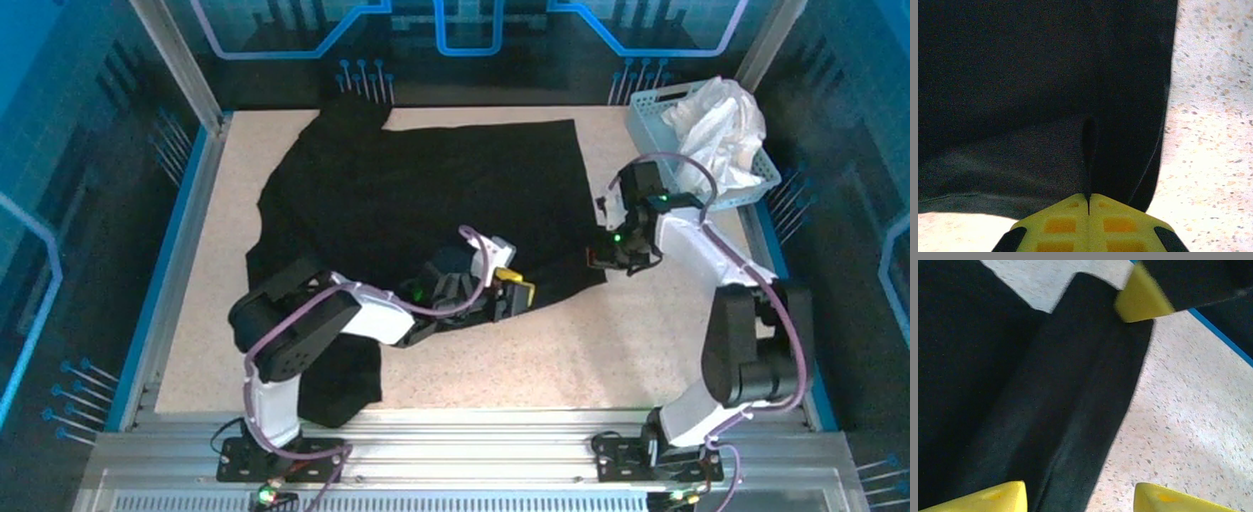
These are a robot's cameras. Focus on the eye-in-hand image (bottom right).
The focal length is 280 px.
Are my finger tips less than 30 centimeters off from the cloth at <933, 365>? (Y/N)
Y

